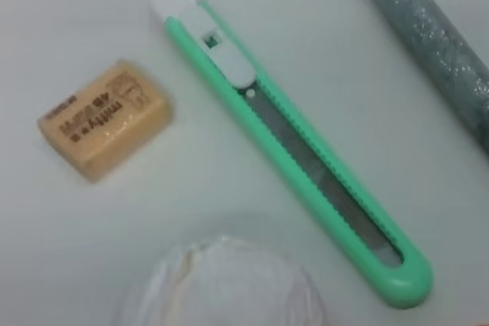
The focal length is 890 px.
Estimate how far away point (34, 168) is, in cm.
26.2
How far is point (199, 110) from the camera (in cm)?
27.3
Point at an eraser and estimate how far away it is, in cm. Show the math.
Position in the image: (107, 117)
Edges: (61, 155), (155, 81)
Apparent size = √((155 - 61)² + (155 - 81)²) = 120 px
Physical size ≈ 3.4 cm
Distance from the camera = focal length · physical size / apparent size = 890 · 3.4 / 120 = 25.2 cm
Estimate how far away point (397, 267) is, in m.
0.241
